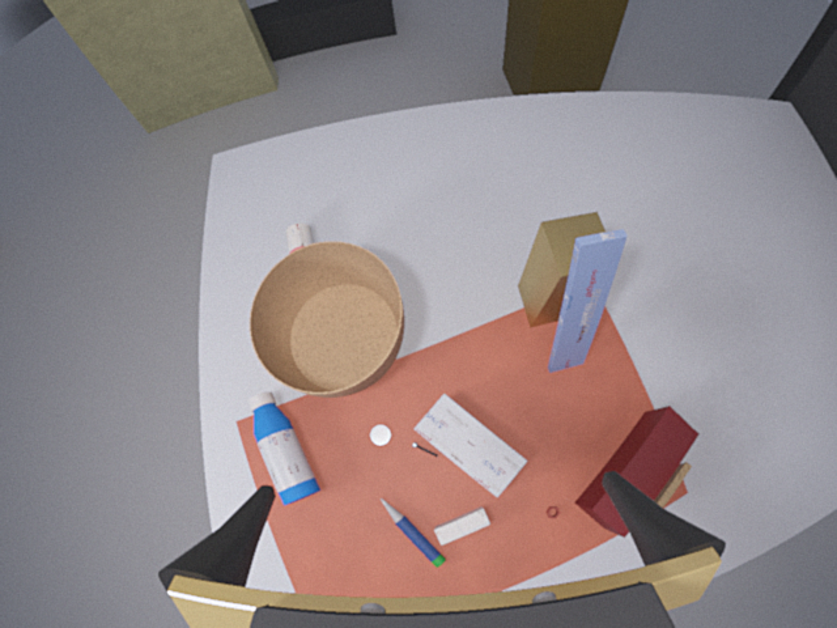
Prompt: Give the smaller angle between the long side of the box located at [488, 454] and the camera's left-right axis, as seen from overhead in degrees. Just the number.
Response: 41

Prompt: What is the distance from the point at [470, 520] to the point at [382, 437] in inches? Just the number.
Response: 5.1

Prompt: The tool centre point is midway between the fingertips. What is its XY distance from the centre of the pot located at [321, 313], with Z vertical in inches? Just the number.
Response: 7.3

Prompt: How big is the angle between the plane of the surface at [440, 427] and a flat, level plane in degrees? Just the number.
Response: 0

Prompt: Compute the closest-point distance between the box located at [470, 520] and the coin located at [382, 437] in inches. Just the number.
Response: 4.2

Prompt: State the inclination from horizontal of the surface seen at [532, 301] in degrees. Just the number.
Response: 90

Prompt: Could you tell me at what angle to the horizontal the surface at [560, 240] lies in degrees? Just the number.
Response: 0

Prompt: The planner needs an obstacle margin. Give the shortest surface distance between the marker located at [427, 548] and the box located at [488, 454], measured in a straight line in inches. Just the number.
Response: 3.1

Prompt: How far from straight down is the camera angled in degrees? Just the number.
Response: 19

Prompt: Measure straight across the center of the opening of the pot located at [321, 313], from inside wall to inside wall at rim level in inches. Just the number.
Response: 6.1

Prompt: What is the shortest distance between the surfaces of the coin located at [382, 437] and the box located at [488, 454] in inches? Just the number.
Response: 1.2

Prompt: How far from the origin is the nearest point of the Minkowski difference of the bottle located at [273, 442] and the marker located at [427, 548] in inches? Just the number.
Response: 2.5

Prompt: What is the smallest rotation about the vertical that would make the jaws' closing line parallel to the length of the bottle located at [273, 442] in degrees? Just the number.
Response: 65

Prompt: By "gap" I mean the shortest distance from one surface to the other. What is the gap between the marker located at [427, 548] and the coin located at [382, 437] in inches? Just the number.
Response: 2.3

